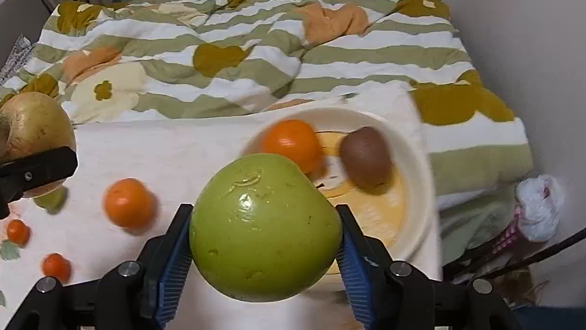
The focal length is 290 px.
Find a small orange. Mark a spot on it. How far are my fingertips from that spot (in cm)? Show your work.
Where the fingertips would meet: pixel (265, 219), depth ≈ 12.9 cm
Small orange: pixel (294, 140), depth ≈ 28.1 cm
Forward = object depth − fingertip depth = 28.1 − 12.9 = 15.2 cm
Right of the fingertips ≈ 3.0 cm
Down from the fingertips ≈ -3.4 cm
Straight-line distance = √(forward² + right² + down²) = √(15.2² + 3.0² + (-3.4)²) = 15.9 cm
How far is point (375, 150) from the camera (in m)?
0.27
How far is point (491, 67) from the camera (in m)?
0.73
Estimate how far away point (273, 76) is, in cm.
66.3
